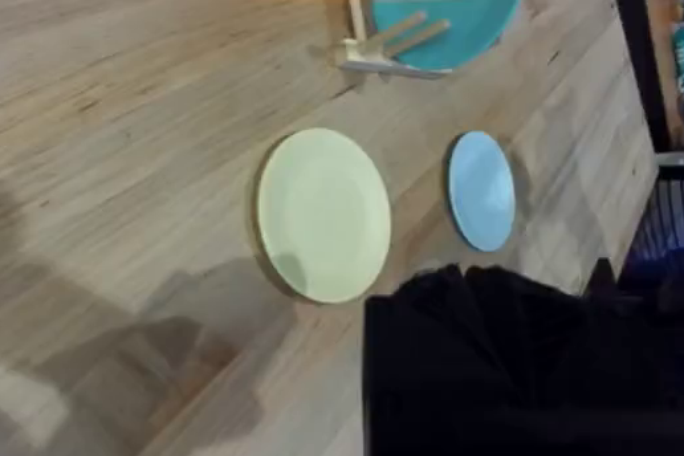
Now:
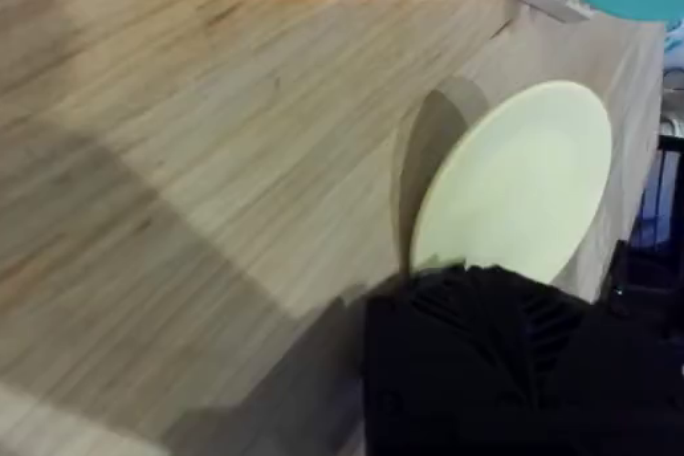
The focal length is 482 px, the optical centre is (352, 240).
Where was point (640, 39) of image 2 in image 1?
[578, 80]
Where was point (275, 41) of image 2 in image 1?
[125, 115]
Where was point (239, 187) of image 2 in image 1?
[105, 188]
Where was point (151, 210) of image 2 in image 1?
[50, 196]
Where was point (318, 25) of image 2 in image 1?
[157, 104]
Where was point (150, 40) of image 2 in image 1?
[46, 120]
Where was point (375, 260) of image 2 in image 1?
[227, 239]
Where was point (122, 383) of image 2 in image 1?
[35, 278]
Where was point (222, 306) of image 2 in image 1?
[97, 250]
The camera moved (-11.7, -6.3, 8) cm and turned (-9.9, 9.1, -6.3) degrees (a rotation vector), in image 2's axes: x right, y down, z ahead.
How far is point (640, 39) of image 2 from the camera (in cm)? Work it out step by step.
Same point in image 1: (578, 80)
Lens distortion: small
With the camera's turn undone = (578, 80) rotated by (9.9, -9.1, 6.3) degrees = (523, 18)
Parallax in x = 523 - 640 = -117 px
Pixels from centre = 523 - 352 = 171 px
Depth = (focal length · move right - pixels from centre · move ahead) / parallax = (482 · (-11.7) - 171 · 8) / (-117) = (-5639.4 - 1368) / (-117) = -7007.4 / (-117) = 59.9 cm
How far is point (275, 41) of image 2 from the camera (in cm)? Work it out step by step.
Same point in image 1: (125, 115)
Lens distortion: small
With the camera's turn undone = (125, 115) rotated by (9.9, -9.1, 6.3) degrees = (25, -31)
Parallax in x = 25 - 275 = -250 px
Pixels from centre = 25 - 352 = -327 px
Depth = (focal length · move right - pixels from centre · move ahead) / parallax = (482 · (-11.7) - (-327) · 8) / (-250) = (-5639.4 - (-2616)) / (-250) = -3023.4 / (-250) = 12.1 cm
